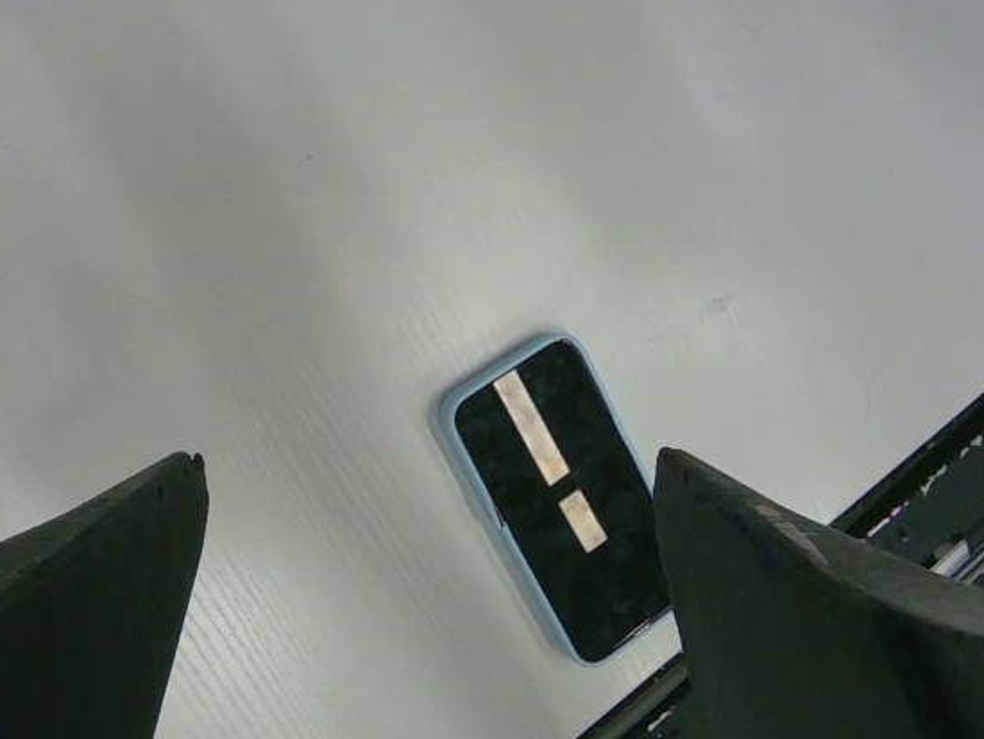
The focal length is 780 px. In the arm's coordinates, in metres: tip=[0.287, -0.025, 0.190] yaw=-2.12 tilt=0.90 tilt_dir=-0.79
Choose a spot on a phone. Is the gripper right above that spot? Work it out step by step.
Phone: at (532, 430)
Spot straight below the gripper: (300, 406)
Gap right in the picture: about 0.102 m
Gap up in the picture: about -0.013 m
Picture right, in the arm's axes = (cos(yaw), sin(yaw)) = (cos(-2.12), sin(-2.12)) = (-0.522, -0.853)
Picture up, in the arm's axes = (-sin(yaw), cos(yaw)) = (0.853, -0.522)
Move = gap right * picture right + gap up * picture up = 0.102 * (-0.522, -0.853) + (-0.013) * (0.853, -0.522) = (-0.064, -0.080) m
Target = tip + move = (0.287, -0.025) + (-0.064, -0.080) = (0.223, -0.105) m
Length of the move = sqrt((-0.064)^2 + (-0.080)^2) = 0.102 m
Lined up (within 0.02 m)? 0.102 >= 0.02, so no
